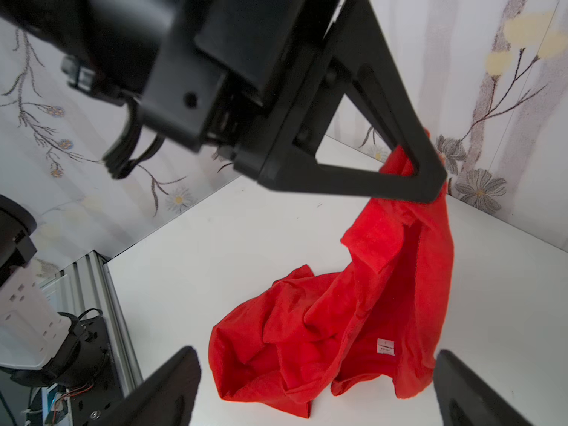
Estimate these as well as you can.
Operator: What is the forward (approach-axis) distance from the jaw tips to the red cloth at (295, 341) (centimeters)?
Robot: 17
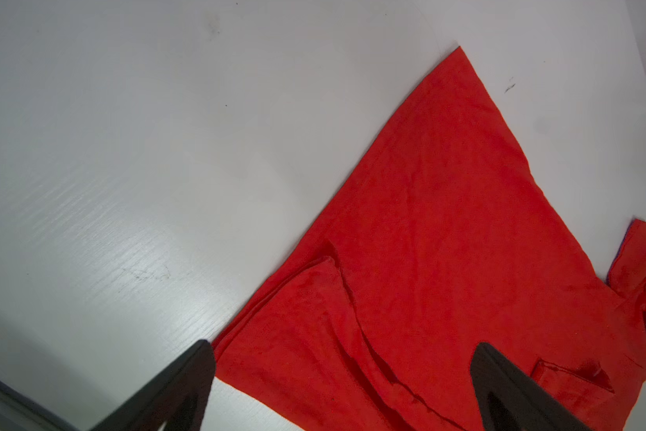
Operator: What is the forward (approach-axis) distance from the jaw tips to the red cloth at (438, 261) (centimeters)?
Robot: 17
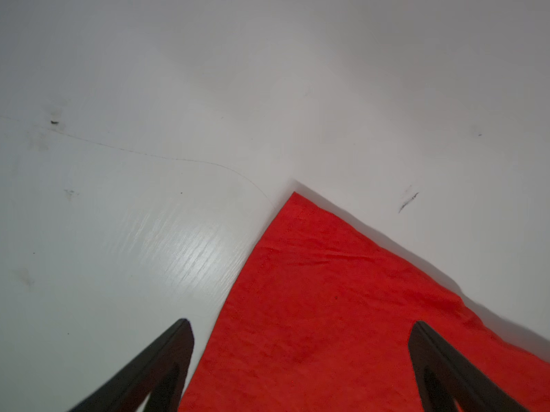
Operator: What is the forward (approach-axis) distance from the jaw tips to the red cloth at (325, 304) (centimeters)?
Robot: 7
